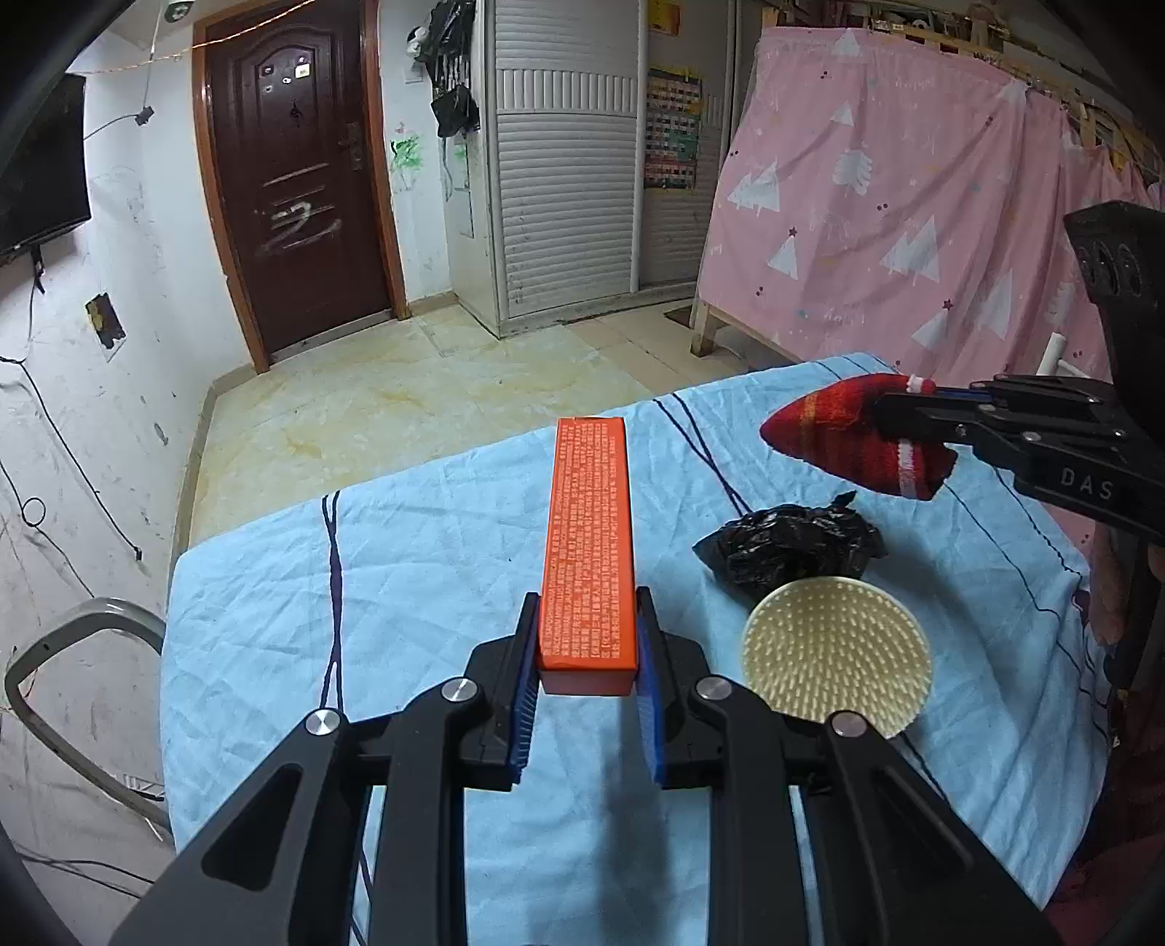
Query: Where in the image can you see a round cream bristle brush?
Result: (838,656)
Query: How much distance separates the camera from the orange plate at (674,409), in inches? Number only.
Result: Not in the image.
Query: Locate the blue tablecloth and estimate the distance from the camera (inches).
Result: (408,583), 7.2 inches
Query: Point to the pink curtain, then give the depth in inches.
Result: (911,219), 34.6 inches
Query: From where this photo was taken, how far away is the crumpled black plastic bag, in inches? Number only.
Result: 5.8
